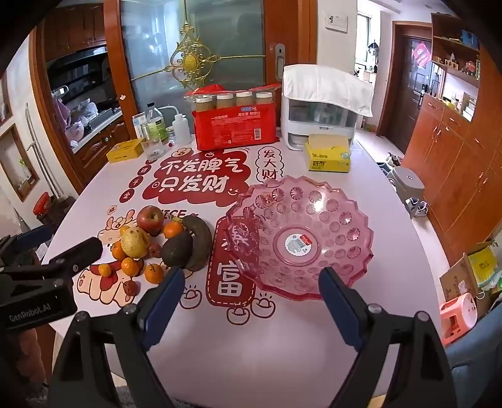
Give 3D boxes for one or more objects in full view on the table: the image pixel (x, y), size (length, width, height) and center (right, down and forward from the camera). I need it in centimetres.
1. dark green avocado: [177, 251]; [7.4, 4.7, 4.7]; [-13.4, 9.3, 34.1] cm

